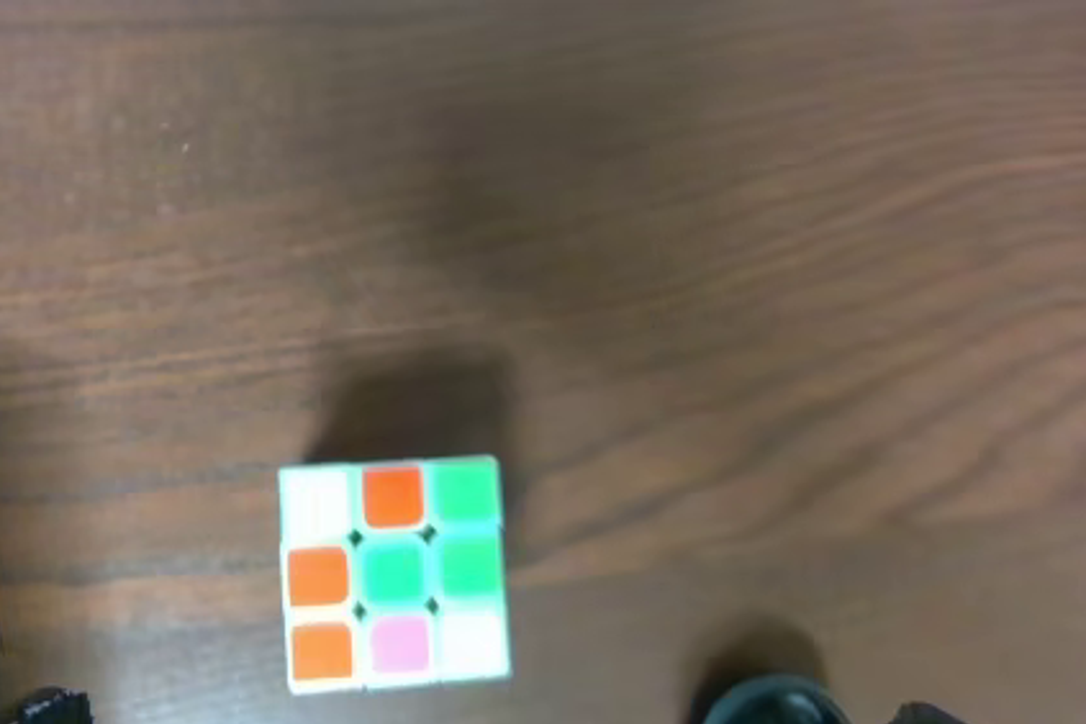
object width the multicoloured puzzle cube - 0.056 m
